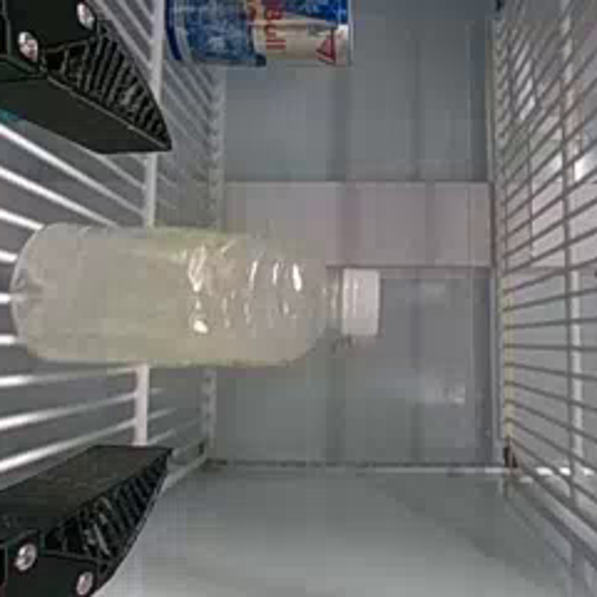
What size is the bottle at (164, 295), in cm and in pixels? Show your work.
Physical span ≈ 15.1 cm
Endpoints: (13, 291), (378, 302)
Span in pixels = √((378 - 13)² + (302 - 291)²) = 365 px
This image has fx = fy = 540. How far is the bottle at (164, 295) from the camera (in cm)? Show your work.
Distance from the camera = focal length · physical span / span in pixels = 540 · 15.1 / 365 = 22.3 cm
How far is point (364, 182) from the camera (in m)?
0.533
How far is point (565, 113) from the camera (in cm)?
35.4
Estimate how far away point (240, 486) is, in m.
0.431
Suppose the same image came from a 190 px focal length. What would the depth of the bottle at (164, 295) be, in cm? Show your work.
Distance from the camera = focal length · physical span / span in pixels = 190 · 15.1 / 365 = 7.9 cm
